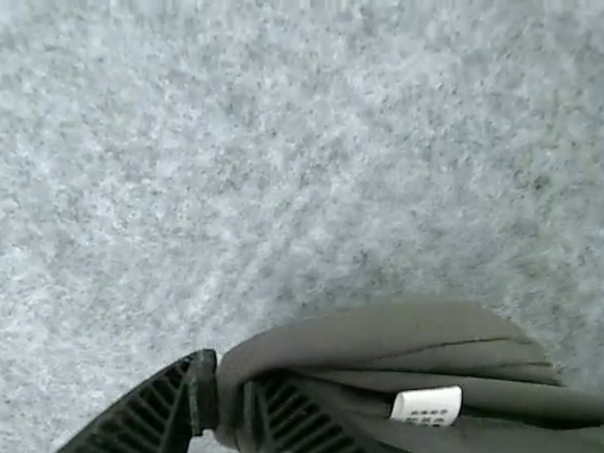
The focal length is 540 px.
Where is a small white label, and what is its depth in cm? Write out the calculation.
Position in the image: (425, 407)
Edge pixels: (393, 406), (461, 406)
Apparent span = 461 - 393 = 68 px
Real span ~ 1.8 cm
Distance = focal length * real span / apparent span = 540 * 1.8 / 68 = 14.3 cm
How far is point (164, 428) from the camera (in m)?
0.102
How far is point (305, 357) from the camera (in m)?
0.135
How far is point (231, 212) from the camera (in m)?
0.152
